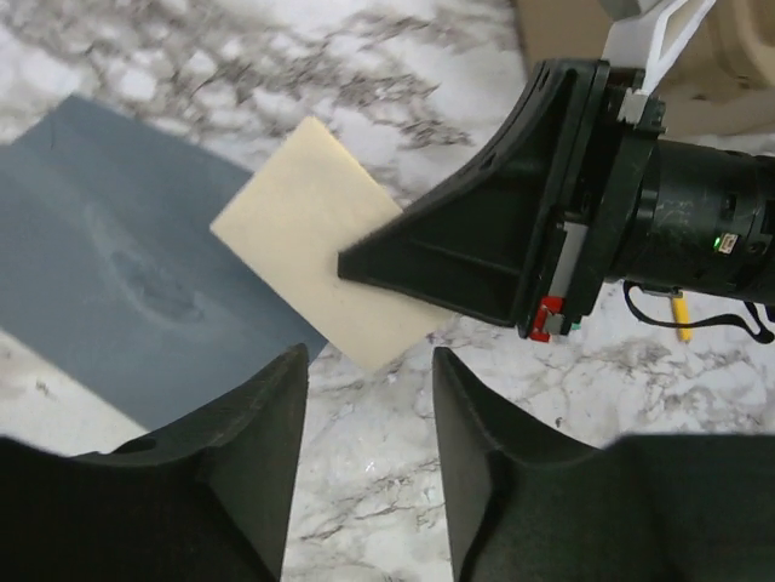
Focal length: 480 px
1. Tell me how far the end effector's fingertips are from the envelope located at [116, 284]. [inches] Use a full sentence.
The Euclidean distance from the gripper fingertips to the envelope located at [116, 284] is 8.4 in.
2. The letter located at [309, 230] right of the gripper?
no
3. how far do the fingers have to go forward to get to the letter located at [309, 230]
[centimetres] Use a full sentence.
Counting only the direction the gripper points, the letter located at [309, 230] is ahead of the jaw tips by 7.7 cm.
